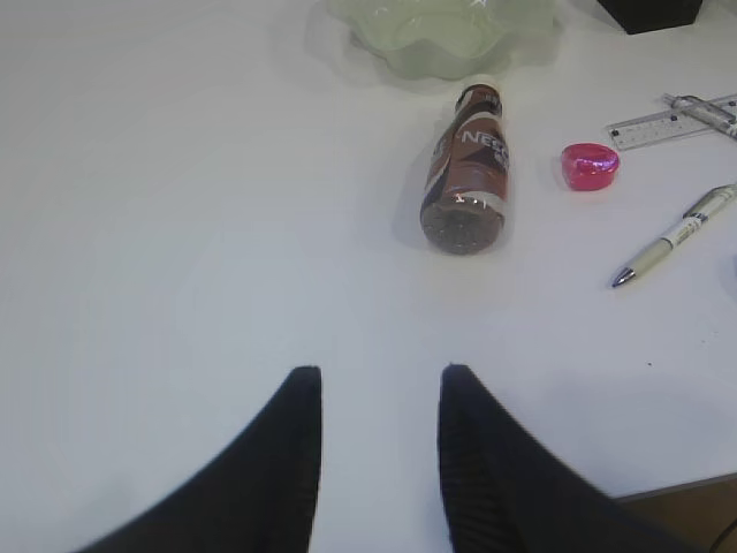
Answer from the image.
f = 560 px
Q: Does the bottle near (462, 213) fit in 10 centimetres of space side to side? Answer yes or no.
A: Yes.
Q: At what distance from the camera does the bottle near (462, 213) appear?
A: About 37.7 centimetres.
